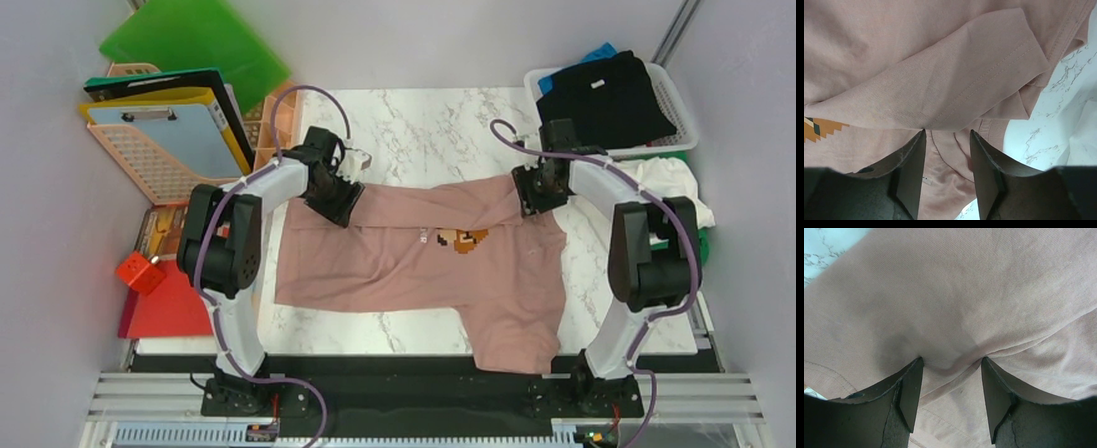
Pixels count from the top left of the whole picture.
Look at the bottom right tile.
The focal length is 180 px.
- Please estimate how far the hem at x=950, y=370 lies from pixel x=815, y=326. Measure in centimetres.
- Best guess: 10.9 centimetres.
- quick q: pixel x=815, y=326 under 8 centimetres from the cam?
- no
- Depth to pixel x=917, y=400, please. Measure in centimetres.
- Roughly 12.7 centimetres.
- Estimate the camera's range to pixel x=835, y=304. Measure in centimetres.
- That's 12.5 centimetres.
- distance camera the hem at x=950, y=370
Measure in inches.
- I'd say 6.1 inches.
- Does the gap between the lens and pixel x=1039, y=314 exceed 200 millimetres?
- no
